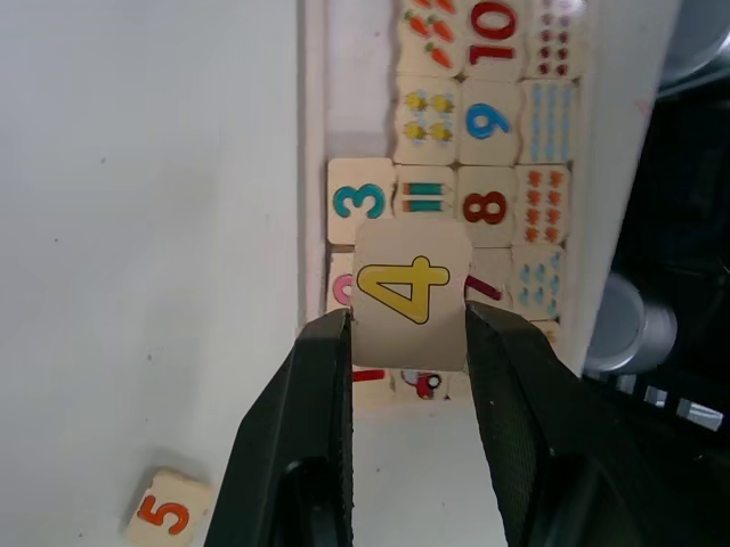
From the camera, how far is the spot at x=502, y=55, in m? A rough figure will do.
0.19 m.

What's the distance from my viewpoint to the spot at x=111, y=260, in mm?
177 mm.

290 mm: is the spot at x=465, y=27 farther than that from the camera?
No.

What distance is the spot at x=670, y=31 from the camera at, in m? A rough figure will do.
0.20 m.

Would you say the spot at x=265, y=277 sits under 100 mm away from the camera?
No.

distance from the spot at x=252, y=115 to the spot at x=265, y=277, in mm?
65 mm.

